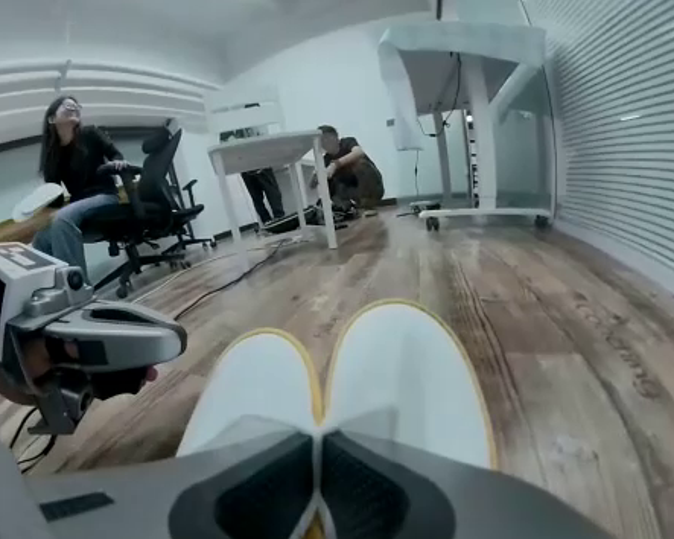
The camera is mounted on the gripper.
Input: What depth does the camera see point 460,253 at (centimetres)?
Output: about 56.4 centimetres
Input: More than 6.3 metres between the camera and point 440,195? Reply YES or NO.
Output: NO
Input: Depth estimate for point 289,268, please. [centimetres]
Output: about 67.3 centimetres
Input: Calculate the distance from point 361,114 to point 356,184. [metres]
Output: about 1.187 metres
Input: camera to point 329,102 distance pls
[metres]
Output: about 2.627 metres
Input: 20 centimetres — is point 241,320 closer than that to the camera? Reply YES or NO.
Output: NO
